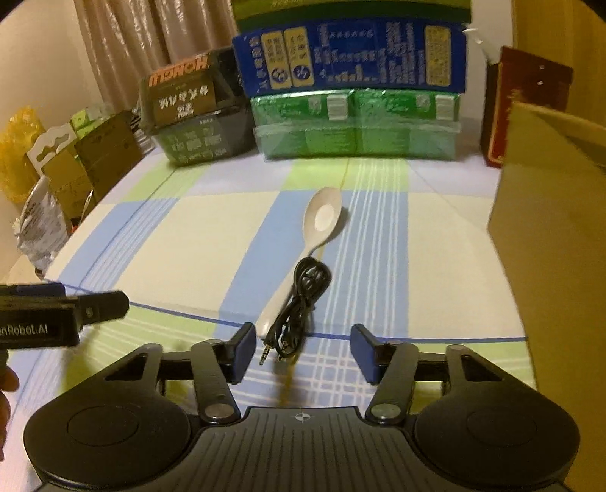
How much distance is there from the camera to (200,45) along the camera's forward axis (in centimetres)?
103.2

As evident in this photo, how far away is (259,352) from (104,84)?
190.6 cm

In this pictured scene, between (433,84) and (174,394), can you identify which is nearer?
(174,394)

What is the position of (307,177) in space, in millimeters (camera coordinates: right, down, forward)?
(8, -101, 332)

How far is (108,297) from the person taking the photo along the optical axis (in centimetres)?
14.9

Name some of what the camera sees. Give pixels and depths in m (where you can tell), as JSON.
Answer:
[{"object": "coiled black audio cable", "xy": [299, 302]}, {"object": "white spoon", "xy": [319, 227], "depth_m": 0.257}, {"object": "open cardboard box", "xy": [549, 227]}]

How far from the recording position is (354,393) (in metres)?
0.160

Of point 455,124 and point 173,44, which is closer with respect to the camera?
point 455,124

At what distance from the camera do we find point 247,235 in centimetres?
27.6

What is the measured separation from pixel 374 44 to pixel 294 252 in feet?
0.809

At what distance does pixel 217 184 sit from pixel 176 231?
0.093 meters

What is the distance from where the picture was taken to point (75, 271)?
296 millimetres

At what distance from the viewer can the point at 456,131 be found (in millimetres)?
280

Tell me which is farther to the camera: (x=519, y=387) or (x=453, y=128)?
(x=453, y=128)

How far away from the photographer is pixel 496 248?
20.8 centimetres

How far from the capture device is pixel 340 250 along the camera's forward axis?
0.797 feet

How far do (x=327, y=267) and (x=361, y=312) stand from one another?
4.5cm

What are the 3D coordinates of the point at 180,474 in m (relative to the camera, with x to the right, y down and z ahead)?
(-0.021, 0.038, 0.037)
